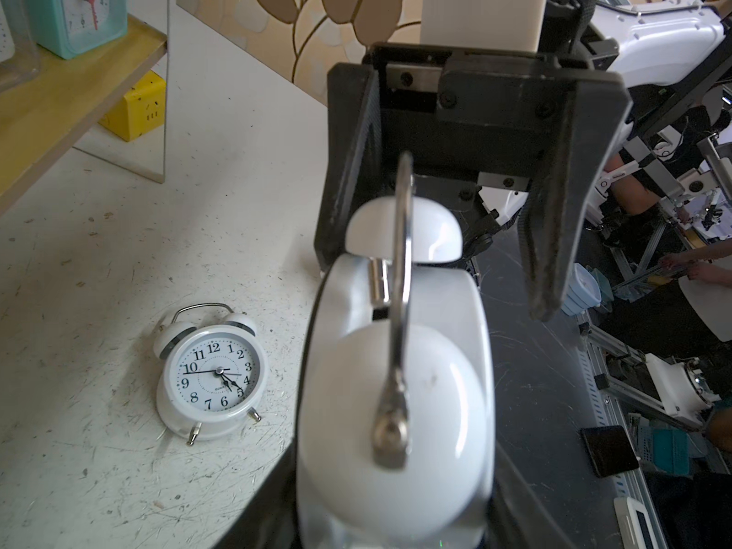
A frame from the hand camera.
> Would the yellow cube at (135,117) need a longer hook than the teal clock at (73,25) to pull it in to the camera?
Yes
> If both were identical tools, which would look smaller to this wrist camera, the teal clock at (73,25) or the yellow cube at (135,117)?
The yellow cube
